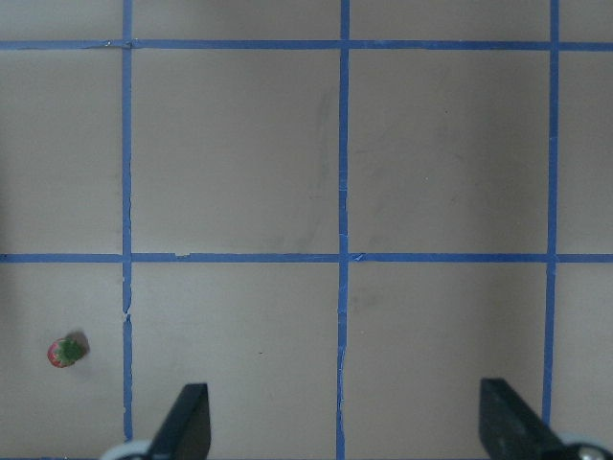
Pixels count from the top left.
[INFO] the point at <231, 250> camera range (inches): 19.7
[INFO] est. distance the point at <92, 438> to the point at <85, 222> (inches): 9.8
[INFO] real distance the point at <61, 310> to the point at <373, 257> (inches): 14.0
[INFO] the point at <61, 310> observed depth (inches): 19.7
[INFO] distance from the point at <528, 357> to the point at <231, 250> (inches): 14.1
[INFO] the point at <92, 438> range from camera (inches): 20.0
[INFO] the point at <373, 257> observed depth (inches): 19.7
